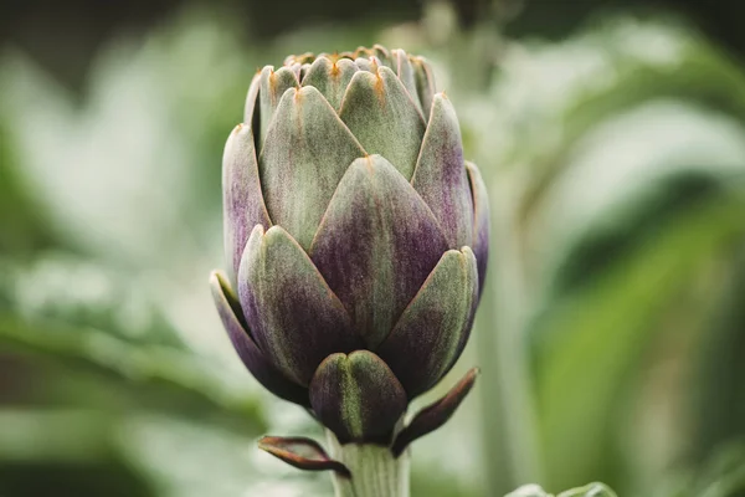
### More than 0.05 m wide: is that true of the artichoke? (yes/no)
yes

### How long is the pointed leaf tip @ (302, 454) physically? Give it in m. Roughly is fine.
0.03 m

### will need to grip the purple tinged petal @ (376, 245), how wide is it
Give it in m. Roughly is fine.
0.03 m

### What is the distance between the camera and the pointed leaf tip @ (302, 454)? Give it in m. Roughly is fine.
0.41 m

